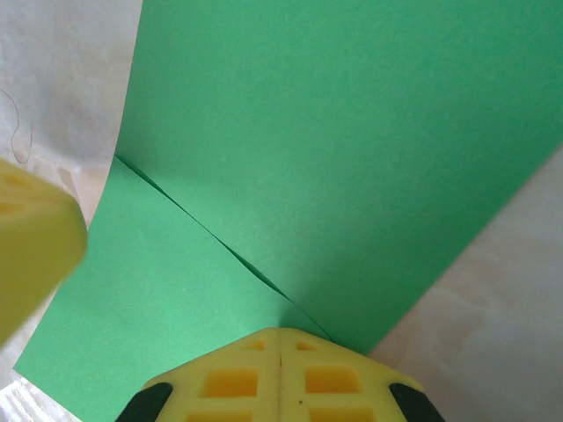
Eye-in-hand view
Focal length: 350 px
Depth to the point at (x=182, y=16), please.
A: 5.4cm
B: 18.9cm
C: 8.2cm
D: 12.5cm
C
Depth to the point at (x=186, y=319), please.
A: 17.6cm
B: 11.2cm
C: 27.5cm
B
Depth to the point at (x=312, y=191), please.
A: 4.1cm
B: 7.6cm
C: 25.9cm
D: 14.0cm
B
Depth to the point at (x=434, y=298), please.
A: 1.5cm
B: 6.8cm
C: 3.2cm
B
